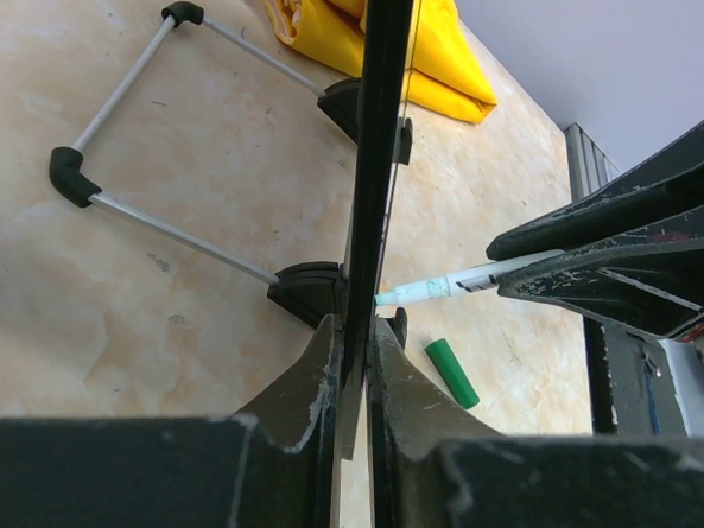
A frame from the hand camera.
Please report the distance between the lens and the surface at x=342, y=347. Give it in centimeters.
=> 12.9
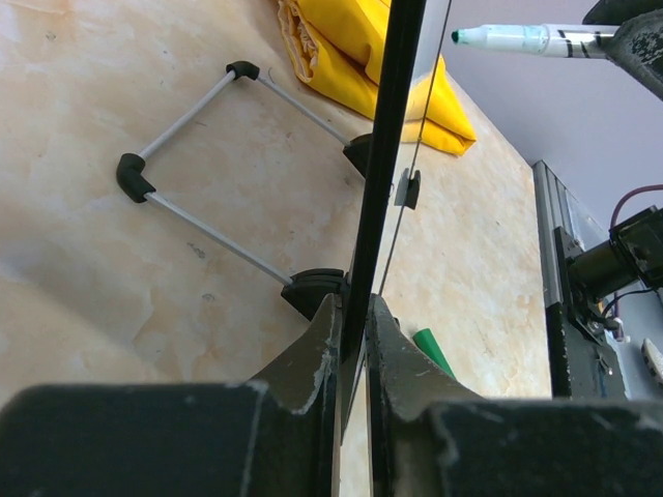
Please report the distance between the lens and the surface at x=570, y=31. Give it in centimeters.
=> 13.9
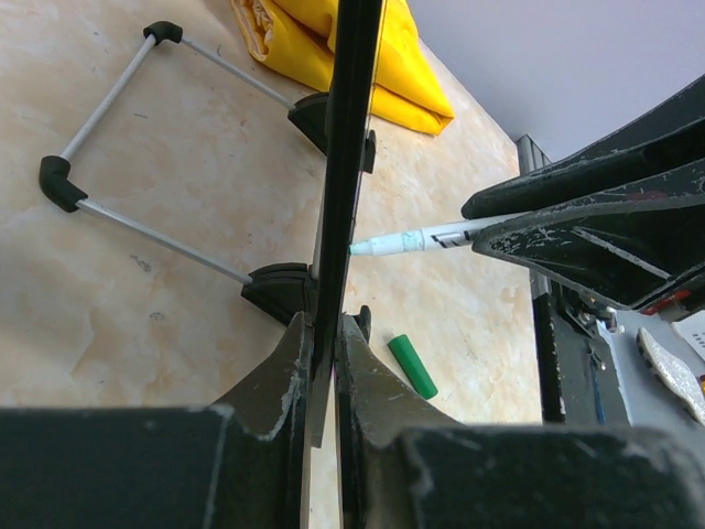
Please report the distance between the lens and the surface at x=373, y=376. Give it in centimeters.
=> 9.6
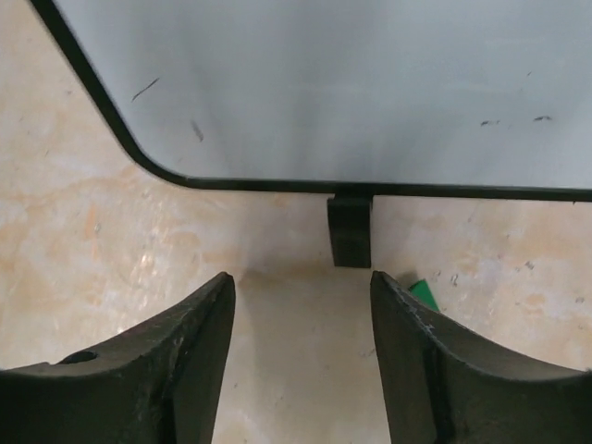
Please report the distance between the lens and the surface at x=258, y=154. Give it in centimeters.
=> 12.2
